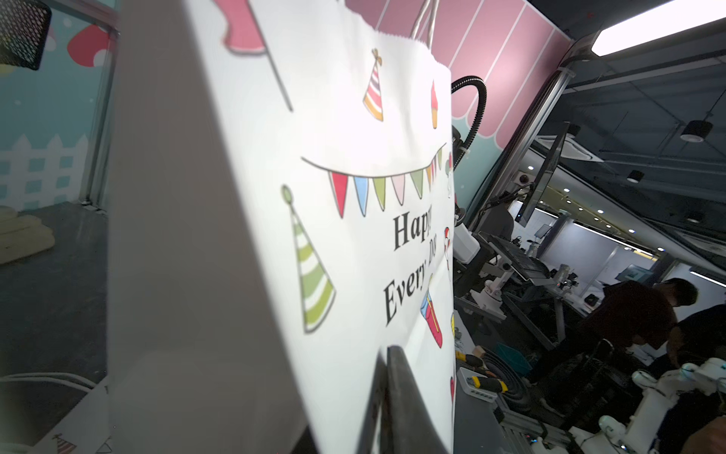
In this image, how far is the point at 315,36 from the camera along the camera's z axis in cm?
6.3

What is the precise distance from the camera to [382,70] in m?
0.10

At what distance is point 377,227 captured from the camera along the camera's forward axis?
9.6cm

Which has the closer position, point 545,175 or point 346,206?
point 346,206

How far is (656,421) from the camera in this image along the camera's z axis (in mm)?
653

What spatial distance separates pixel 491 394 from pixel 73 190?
1240 mm

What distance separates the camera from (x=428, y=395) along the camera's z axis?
13.4 centimetres

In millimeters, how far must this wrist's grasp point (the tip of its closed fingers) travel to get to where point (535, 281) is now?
740

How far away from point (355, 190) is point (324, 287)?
30 mm

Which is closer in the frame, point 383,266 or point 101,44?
point 383,266

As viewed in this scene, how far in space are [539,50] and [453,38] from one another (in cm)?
23.7

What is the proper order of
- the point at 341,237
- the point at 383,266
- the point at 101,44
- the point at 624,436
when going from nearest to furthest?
the point at 341,237 < the point at 383,266 < the point at 101,44 < the point at 624,436

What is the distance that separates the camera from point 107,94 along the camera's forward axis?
2.036 ft

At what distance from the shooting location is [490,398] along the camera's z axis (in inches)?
28.54

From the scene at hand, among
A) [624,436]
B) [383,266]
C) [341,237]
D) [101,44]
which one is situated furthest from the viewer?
[624,436]

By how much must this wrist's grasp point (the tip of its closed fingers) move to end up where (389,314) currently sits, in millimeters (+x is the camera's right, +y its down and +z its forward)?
(9, -16, 3)

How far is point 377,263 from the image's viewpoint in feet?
0.31

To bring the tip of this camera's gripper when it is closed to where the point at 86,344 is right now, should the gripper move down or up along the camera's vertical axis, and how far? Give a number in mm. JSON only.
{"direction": "down", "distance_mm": 131}

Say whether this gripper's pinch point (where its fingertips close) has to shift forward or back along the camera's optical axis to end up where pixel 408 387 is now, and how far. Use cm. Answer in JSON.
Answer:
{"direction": "back", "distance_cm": 2.1}

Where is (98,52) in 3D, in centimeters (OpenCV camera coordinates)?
(-61.0, -35.6, 57.4)

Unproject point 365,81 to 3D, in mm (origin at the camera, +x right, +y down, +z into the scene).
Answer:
(0, -45, 88)

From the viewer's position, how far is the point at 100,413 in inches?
13.16

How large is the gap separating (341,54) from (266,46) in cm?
2.8

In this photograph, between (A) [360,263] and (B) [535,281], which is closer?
(A) [360,263]

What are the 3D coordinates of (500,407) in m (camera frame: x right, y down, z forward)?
(0.373, 0.487, 0.705)

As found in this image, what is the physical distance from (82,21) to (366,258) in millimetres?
831

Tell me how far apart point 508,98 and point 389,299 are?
2.582ft
